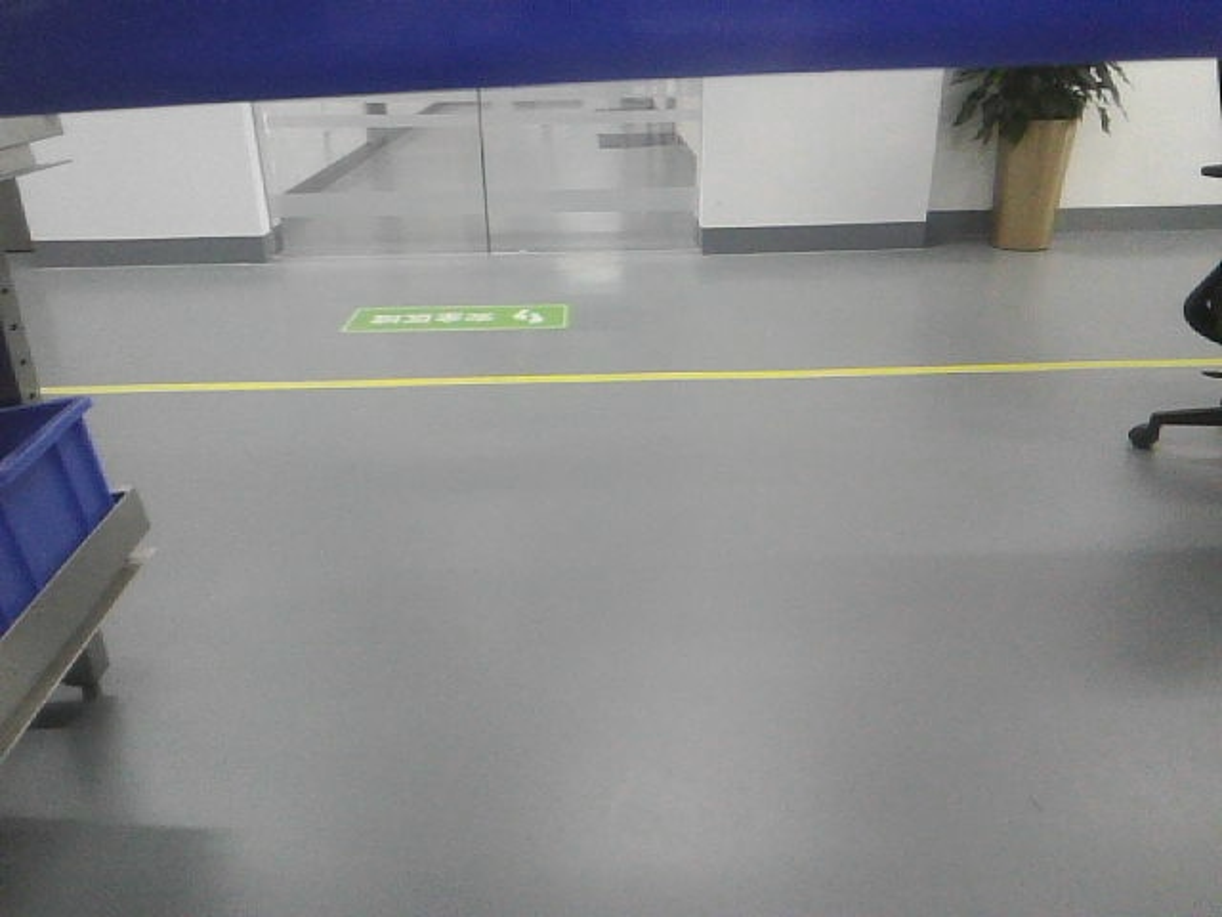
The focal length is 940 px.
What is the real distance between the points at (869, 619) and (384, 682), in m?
0.819
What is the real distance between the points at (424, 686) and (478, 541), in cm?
45.2
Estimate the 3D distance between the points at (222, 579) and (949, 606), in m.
1.348
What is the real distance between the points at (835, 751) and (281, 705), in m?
0.837
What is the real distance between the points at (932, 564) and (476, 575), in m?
0.870
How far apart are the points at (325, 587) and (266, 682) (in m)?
0.286
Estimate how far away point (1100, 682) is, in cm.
143.1
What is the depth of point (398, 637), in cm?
162.0
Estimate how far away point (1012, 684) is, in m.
1.470
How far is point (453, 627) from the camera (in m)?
1.623
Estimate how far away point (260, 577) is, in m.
1.805
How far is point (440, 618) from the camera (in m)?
1.651
